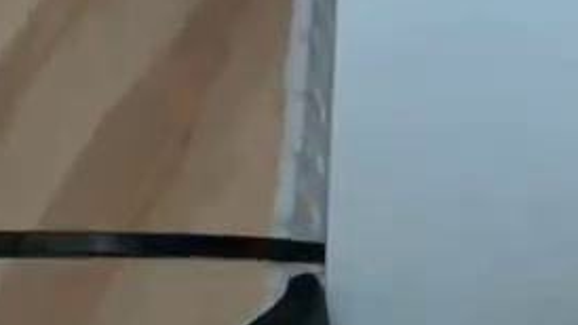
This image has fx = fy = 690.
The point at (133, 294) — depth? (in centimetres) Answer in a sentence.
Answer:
The camera is separated from the point at (133, 294) by 19.2 cm.
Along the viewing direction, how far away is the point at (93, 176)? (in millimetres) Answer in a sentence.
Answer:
The z-distance from the camera to the point at (93, 176) is 211 mm.
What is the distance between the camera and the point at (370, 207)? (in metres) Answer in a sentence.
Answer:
Seen from the camera, the point at (370, 207) lies at a depth of 0.100 m.
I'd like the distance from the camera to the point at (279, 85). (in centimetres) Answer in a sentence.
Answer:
The z-distance from the camera to the point at (279, 85) is 20.9 cm.
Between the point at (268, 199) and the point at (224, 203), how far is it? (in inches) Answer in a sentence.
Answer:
The distance of the point at (224, 203) from the point at (268, 199) is about 0.5 in.
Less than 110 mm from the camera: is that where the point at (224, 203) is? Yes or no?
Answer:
no
